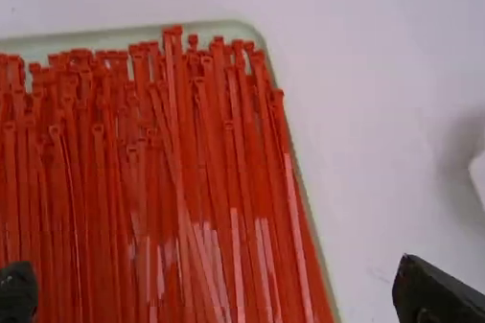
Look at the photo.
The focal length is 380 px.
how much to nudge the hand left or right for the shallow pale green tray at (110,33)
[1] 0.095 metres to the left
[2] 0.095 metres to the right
1
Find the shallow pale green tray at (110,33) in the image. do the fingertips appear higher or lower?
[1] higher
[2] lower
2
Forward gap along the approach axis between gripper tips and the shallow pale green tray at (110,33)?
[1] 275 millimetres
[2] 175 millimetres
1
